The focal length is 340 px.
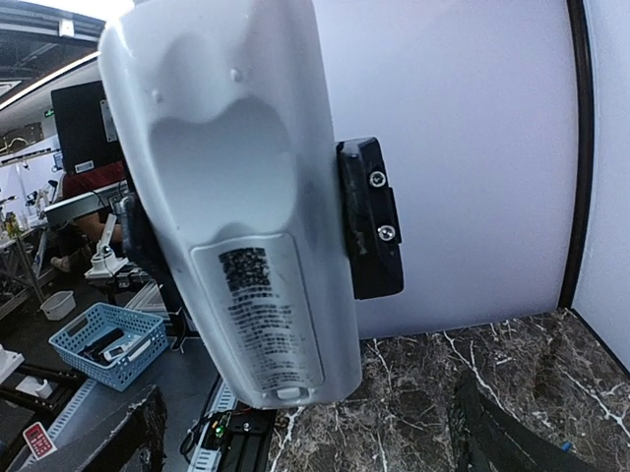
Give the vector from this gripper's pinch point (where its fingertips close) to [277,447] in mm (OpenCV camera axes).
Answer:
(-48, 300, 391)

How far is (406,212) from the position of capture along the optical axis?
67.3 cm

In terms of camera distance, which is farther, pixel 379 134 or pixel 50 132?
pixel 50 132

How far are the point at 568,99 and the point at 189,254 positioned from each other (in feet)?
2.737

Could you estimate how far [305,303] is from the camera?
0.082 m

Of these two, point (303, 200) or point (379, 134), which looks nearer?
point (303, 200)

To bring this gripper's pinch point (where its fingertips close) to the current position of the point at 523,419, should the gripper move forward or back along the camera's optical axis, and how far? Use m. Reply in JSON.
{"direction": "forward", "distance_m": 0.338}

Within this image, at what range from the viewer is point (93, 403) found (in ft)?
1.922

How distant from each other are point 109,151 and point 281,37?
0.859 metres

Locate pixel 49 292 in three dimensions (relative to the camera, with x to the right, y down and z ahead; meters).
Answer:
(-2.597, 0.565, 2.707)

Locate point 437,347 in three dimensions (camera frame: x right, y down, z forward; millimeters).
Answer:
(282, 237, 658)

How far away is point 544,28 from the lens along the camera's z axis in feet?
1.636

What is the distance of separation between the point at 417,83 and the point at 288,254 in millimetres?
626

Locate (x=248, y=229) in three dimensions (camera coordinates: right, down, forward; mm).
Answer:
(-12, -2, 72)

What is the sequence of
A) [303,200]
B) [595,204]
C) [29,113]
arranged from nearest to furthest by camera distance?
[303,200], [595,204], [29,113]

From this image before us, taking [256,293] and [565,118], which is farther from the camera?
[565,118]

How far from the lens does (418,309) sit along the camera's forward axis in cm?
74.6

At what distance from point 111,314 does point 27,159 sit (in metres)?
3.153

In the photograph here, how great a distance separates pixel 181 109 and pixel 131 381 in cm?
78.6

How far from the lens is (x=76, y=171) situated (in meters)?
0.739

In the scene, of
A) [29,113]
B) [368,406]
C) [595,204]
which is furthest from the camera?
[29,113]

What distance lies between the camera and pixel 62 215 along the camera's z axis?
2.572 ft

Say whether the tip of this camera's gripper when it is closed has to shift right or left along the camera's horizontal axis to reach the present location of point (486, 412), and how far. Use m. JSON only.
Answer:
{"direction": "right", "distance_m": 0.047}

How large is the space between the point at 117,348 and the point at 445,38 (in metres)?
1.053

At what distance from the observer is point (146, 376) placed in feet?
2.225

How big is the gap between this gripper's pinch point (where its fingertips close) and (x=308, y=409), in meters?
0.535

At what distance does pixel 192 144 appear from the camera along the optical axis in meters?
0.063
